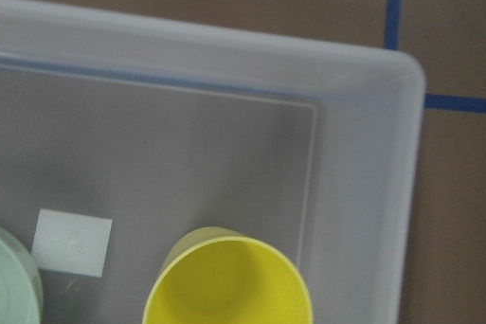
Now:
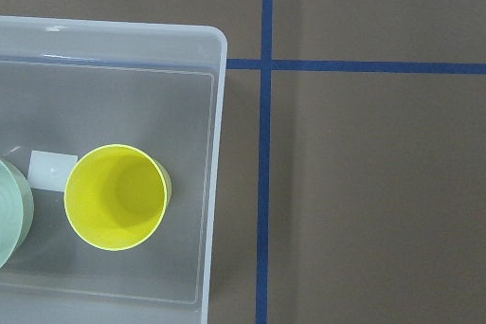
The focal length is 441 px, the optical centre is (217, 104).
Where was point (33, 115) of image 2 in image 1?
[43, 154]
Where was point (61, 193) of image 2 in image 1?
[85, 277]
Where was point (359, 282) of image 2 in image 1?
out of view
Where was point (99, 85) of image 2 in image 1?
[148, 114]
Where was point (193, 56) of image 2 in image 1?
[310, 85]
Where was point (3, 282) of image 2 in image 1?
out of view
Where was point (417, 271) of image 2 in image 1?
out of view
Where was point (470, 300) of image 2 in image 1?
out of view
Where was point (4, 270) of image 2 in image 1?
out of view
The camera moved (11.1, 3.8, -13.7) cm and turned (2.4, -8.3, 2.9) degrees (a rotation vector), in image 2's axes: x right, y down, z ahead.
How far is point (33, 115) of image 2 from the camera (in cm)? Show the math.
Same point in image 1: (43, 154)
Lens distortion: small
Without the rotation = (43, 154) rotated by (-2.4, 8.3, -2.9) degrees = (116, 177)
Shift in x = 116 - 33 = 83 px
Pixels from centre = 116 - 217 = -101 px
Depth = (focal length * move right - pixels from centre * move ahead) / shift = (441 * 11.1 - (-101) * (-13.7)) / 83 = (4895.1 - 1383.7) / 83 = 3511.4 / 83 = 42.3 cm
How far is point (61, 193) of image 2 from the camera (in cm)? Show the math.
Same point in image 1: (85, 277)
Lens distortion: small
Without the rotation = (85, 277) rotated by (-2.4, 8.3, -2.9) degrees = (160, 298)
Shift in y = 298 - 193 = 105 px
Pixels from centre = 298 - 104 = 194 px
Depth = (focal length * move down - pixels from centre * move ahead) / shift = (441 * 3.8 - 194 * (-13.7)) / 105 = (1675.8 - (-2657.8)) / 105 = 4333.6 / 105 = 41.3 cm
